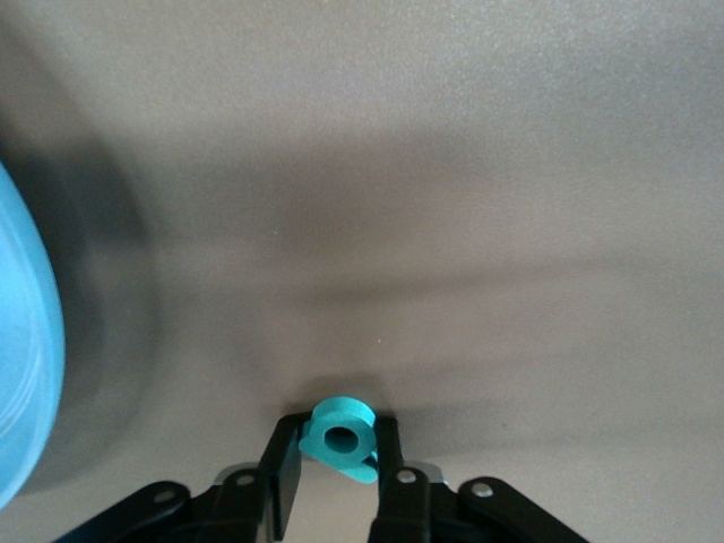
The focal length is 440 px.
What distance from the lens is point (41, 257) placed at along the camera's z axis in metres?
0.107

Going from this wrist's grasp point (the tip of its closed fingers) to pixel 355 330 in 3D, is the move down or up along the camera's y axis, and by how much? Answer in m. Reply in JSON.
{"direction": "up", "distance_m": 0.045}

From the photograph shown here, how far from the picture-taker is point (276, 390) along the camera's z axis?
5.91 inches

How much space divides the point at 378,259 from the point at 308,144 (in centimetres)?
3.9

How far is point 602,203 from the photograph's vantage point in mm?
125

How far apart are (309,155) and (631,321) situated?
0.369 ft

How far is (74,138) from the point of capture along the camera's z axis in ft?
0.390

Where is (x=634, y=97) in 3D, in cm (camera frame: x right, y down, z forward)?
(7.1, -4.7, 11.4)

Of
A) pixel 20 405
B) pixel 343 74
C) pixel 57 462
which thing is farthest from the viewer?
pixel 57 462

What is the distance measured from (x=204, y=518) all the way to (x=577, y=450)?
0.419ft

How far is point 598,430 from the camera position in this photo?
15.5 centimetres

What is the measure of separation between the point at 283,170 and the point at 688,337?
13.8cm

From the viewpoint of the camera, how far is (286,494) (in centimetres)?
13.7

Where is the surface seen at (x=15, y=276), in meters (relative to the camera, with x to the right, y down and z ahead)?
(-0.099, 0.000, 0.123)

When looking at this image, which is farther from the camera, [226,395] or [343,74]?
[226,395]

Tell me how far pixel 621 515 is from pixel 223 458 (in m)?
0.155

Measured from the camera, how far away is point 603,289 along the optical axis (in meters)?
0.135

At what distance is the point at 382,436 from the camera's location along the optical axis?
14.5 centimetres

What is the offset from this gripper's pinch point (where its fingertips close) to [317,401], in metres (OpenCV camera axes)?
(-0.006, -0.019, -0.013)

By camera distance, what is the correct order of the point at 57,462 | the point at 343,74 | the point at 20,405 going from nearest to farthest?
1. the point at 343,74
2. the point at 20,405
3. the point at 57,462

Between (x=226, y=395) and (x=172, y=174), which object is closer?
(x=172, y=174)

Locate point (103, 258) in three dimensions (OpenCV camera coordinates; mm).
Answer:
(-79, -5, 132)

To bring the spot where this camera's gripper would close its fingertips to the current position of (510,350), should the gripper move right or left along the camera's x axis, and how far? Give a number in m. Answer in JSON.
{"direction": "right", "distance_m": 0.058}

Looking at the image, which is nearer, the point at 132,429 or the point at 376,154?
the point at 376,154

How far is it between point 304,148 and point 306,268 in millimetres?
35

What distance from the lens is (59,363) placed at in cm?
11.8

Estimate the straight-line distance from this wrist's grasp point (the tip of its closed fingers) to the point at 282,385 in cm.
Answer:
3.5
